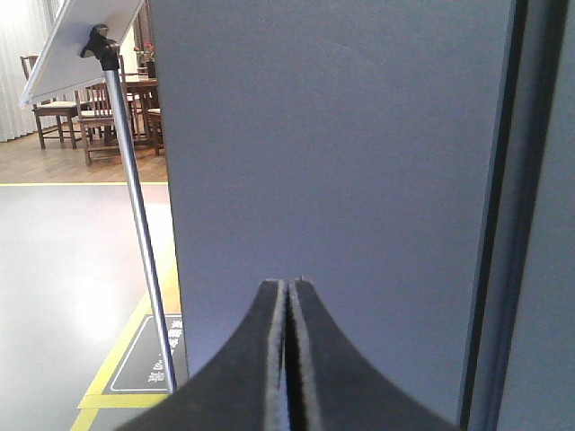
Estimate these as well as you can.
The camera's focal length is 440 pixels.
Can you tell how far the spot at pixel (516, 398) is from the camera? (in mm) 617 mm
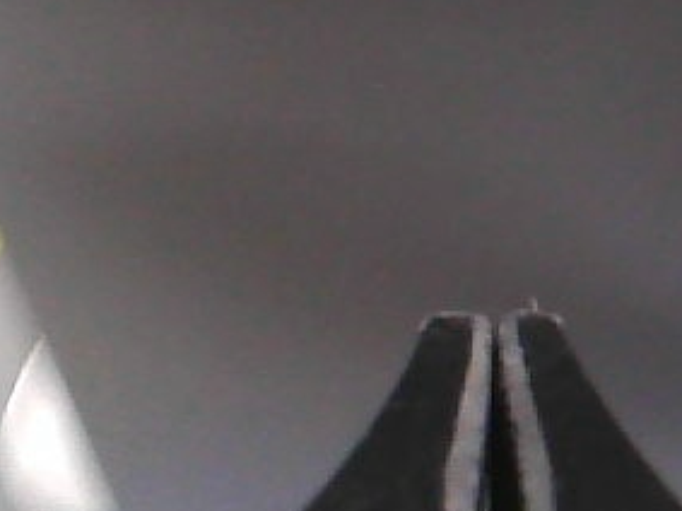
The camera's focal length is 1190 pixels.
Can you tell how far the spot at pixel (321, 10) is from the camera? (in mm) 360 mm
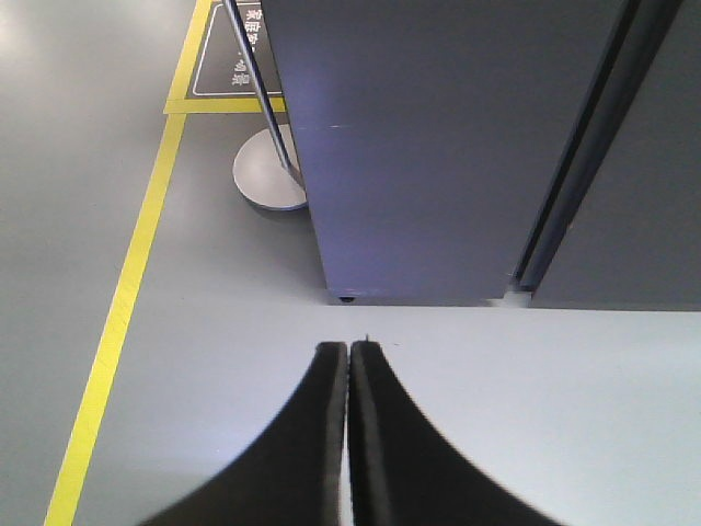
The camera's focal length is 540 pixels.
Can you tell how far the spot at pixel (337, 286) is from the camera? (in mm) 1114 mm
